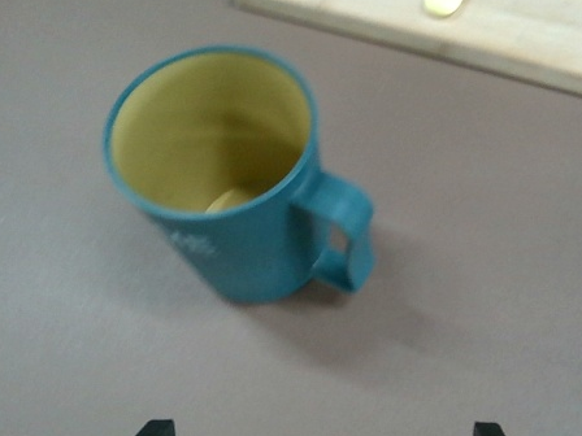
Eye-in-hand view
Give me a length estimate for the cup at (x=212, y=152). In centimetres, please. approximately 11.9 cm
check: width of the cup at (x=212, y=152) < 4 cm? (Y/N) N
Work out whether the handle at (x=333, y=200) or the cup at (x=212, y=152) is the more distant one. the cup
